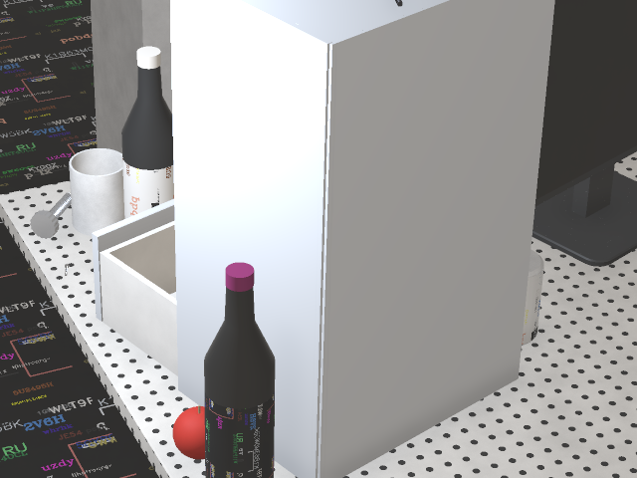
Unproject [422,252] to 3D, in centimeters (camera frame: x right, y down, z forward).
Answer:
(11.4, 1.5, 205.9)

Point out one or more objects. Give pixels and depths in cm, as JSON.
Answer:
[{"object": "mug", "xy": [97, 189], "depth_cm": 252.1}, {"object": "bottle", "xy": [239, 387], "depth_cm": 197.5}]

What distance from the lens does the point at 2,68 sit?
4623 mm

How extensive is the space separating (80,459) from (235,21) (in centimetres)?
157.6

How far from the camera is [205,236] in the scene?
2102 millimetres

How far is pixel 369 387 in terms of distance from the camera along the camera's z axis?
209.6 cm

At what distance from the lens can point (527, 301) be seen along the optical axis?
2322 mm

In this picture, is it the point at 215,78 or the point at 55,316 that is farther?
the point at 55,316

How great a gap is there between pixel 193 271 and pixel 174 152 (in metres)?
0.15

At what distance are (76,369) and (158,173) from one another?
3.975 ft

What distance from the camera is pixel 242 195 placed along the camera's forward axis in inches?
79.47

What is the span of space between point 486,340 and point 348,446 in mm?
225

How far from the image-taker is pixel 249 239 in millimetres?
2038

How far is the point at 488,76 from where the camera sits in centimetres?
200.8

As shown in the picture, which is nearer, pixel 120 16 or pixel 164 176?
pixel 164 176

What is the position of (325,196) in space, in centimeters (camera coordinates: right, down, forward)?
(0.8, -4.3, 191.1)

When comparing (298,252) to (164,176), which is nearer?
(298,252)

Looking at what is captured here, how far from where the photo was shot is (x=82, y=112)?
174.73 inches
